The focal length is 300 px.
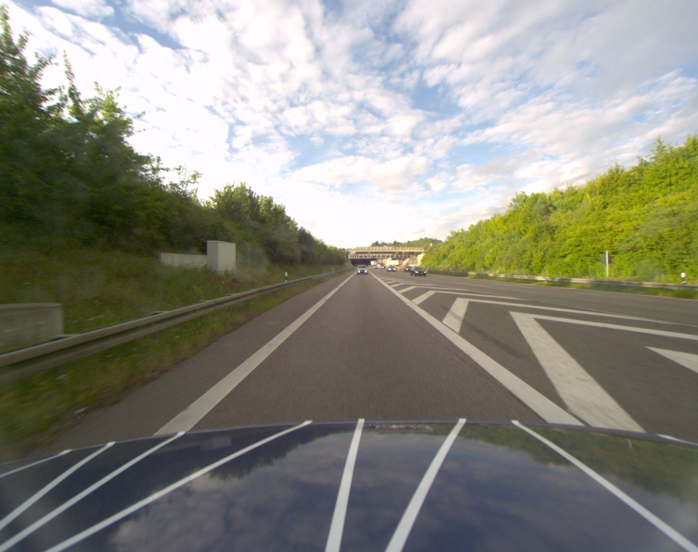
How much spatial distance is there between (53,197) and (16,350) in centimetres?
834

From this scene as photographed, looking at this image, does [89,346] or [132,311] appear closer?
[89,346]

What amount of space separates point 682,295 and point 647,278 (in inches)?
282

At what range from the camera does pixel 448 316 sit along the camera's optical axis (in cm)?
954

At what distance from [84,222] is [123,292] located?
15.3ft

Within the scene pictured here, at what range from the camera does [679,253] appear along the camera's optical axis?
65.7 feet

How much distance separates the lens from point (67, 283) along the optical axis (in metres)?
8.65

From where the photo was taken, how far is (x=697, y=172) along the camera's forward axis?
90.5 feet

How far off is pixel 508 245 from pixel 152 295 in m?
46.3

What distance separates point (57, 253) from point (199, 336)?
6.95 metres

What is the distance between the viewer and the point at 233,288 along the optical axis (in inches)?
612

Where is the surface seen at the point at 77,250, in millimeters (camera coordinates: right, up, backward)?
(-9703, 930, -11153)

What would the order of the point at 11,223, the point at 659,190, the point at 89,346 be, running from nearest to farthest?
the point at 89,346 → the point at 11,223 → the point at 659,190

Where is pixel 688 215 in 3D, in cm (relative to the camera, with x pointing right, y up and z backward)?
(2564, 454, -2132)

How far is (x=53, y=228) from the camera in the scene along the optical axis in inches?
412

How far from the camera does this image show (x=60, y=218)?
10518 mm

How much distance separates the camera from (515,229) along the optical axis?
1934 inches

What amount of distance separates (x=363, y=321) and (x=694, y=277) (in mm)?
24948

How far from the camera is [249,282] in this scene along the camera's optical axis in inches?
674

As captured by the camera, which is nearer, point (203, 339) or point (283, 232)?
point (203, 339)

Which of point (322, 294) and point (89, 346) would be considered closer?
point (89, 346)

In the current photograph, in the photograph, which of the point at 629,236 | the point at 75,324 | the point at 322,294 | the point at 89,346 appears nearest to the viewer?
the point at 89,346

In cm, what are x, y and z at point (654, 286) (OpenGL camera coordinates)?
(1910, -69, -1785)
